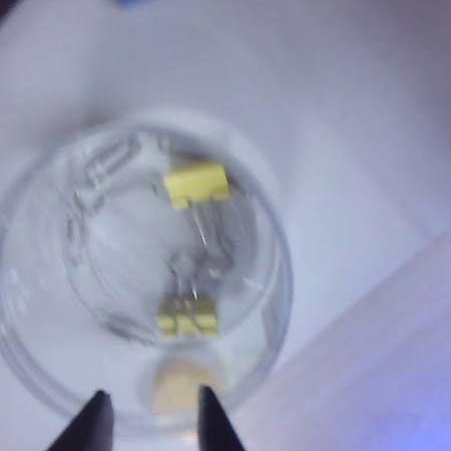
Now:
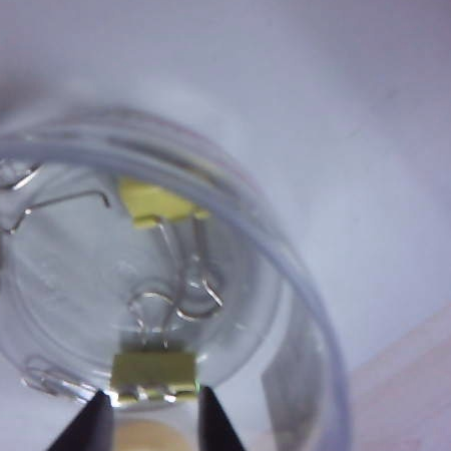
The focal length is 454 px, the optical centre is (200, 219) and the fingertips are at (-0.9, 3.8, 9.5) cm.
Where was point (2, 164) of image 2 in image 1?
[89, 165]
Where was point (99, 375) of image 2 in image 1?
[149, 318]
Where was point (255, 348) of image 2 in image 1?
[258, 299]
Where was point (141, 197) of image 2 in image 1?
[179, 185]
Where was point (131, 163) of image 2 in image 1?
[172, 163]
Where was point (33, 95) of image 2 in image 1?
[111, 121]
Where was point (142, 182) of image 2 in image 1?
[179, 175]
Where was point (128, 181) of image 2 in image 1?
[171, 175]
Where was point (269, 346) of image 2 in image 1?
[268, 296]
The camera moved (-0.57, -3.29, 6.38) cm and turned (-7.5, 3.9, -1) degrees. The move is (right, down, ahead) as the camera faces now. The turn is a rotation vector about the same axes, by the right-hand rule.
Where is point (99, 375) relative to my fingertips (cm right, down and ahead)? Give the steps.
Same point in image 1: (149, 318)
Lens distortion: small
Corrected for the turn = (149, 318) rotated by (7.5, -3.9, 1) degrees = (117, 257)
Disparity in y = 257 - 375 = -118 px
Pixels from centre = 257 - 219 = 38 px
Depth = (focal length · move down - pixels from centre · move ahead) / disparity = (454 · (-3.29) - 38 · 6.38) / (-118) = (-1493.66 - 242.44) / (-118) = -1736.1 / (-118) = 14.7 cm
Right of the camera = (x - centre x) · depth / focal length = (99 - 200) · 14.7 / 454 = -3.3 cm
Down from the camera = (y - centre y) · depth / focal length = (375 - 219) · 14.7 / 454 = 5.1 cm
From the fingertips = (right, down, depth) - fingertips = (-3.3, 5.1, 14.7) - (-0.9, 3.8, 9.5) = (-2.4, 1.3, 5.2) cm
Is that point where the fingertips would close? no
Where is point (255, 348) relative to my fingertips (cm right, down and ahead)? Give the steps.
Same point in image 1: (258, 299)
Lens distortion: small
Corrected for the turn = (258, 299) rotated by (7.5, -3.9, 1) degrees = (225, 239)
Disparity in y = 239 - 348 = -109 px
Pixels from centre = 239 - 219 = 20 px
Depth = (focal length · move down - pixels from centre · move ahead) / disparity = (454 · (-3.29) - 20 · 6.38) / (-109) = (-1493.66 - 127.6) / (-109) = -1621.26 / (-109) = 14.9 cm
Right of the camera = (x - centre x) · depth / focal length = (255 - 200) · 14.9 / 454 = 1.8 cm
Down from the camera = (y - centre y) · depth / focal length = (348 - 219) · 14.9 / 454 = 4.2 cm
From the fingertips = (right, down, depth) - fingertips = (1.8, 4.2, 14.9) - (-0.9, 3.8, 9.5) = (2.7, 0.4, 5.4) cm
Is that point where the fingertips would close? no
